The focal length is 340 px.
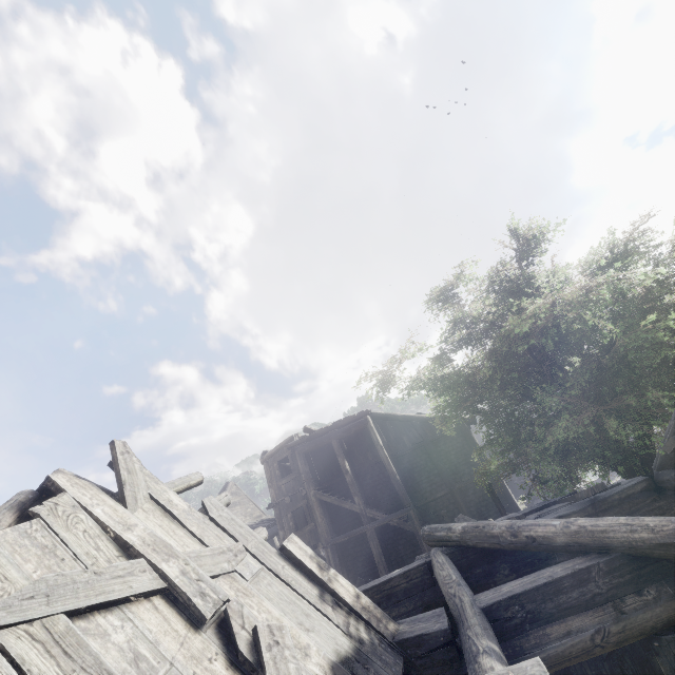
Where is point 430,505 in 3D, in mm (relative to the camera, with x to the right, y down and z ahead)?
(5302, 9556, 19172)

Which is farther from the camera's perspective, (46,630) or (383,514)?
(383,514)

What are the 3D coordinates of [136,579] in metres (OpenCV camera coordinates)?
(-1.94, 2.34, 3.26)

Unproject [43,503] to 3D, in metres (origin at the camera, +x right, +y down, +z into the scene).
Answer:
(-3.16, 1.79, 3.63)

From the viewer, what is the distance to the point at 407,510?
17344mm

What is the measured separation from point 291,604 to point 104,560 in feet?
6.94

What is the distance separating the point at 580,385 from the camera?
852 centimetres

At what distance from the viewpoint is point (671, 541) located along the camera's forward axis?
3.85m

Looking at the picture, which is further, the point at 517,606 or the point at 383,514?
the point at 383,514

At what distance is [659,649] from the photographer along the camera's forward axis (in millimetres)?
4039

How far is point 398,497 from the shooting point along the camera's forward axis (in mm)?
19734

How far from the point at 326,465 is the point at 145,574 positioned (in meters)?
18.9

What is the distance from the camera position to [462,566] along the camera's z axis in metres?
6.52

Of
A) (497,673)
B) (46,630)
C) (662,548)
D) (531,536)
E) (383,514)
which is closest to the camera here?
(46,630)

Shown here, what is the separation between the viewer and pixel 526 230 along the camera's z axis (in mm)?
13102

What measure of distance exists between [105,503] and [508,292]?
12.6 metres

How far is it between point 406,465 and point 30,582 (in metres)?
19.6

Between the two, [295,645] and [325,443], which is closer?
[295,645]

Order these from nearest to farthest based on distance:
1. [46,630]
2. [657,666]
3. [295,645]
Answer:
[46,630] → [295,645] → [657,666]

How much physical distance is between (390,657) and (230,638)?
2.03m

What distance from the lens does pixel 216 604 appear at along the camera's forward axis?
3.40m

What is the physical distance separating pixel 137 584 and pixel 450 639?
12.0 ft

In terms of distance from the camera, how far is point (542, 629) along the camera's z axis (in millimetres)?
4141
